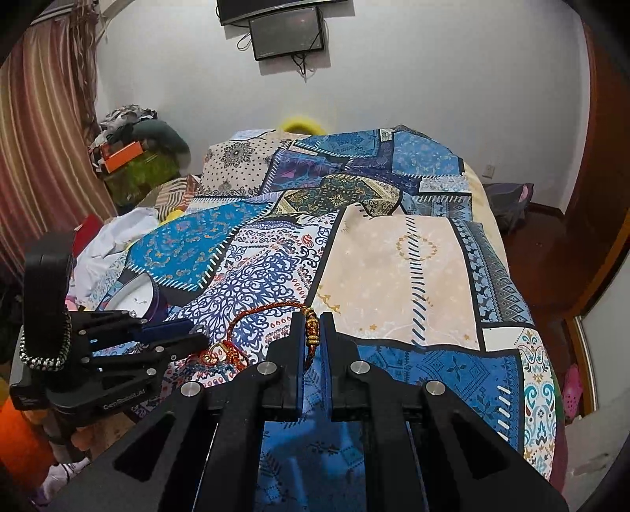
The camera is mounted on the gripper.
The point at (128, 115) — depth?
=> The distance between the lens and the point at (128, 115) is 113.1 centimetres.
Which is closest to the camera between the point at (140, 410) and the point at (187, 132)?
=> Comparing how far the point at (140, 410) and the point at (187, 132) are from the camera, the nearer is the point at (140, 410).
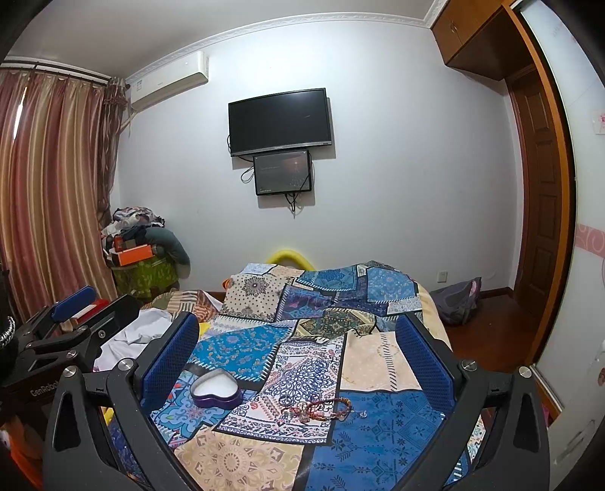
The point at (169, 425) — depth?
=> The distance between the lens and the point at (169, 425) is 28.6 centimetres.
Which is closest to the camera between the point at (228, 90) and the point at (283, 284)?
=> Comparing how far the point at (228, 90) and the point at (283, 284) are from the camera, the nearer is the point at (283, 284).
